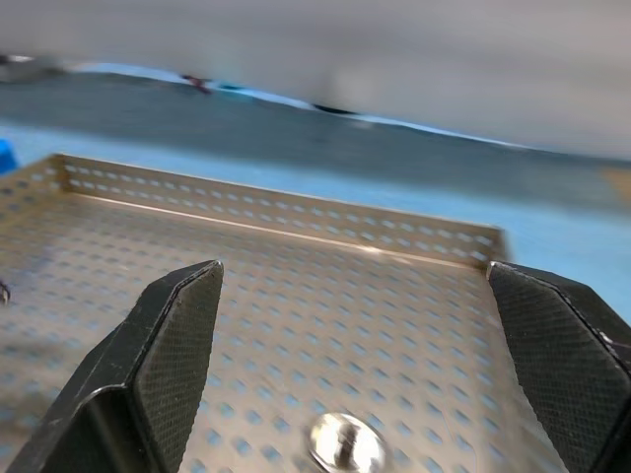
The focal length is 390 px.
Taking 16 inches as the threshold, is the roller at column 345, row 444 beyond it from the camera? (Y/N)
N.
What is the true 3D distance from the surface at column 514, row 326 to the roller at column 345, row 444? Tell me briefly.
Close to 5.2 inches.
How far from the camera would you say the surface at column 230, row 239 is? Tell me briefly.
Approximately 13.0 inches.
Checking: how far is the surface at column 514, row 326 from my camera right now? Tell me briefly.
Approximately 3.6 inches.
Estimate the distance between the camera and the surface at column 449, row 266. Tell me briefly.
Roughly 12.2 inches from the viewpoint.
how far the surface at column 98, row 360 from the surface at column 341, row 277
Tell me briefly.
Looks like 9.6 inches.
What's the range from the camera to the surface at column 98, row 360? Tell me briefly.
The depth is 2.4 inches.
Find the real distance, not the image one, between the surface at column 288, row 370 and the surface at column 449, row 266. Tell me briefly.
I get 6.2 inches.
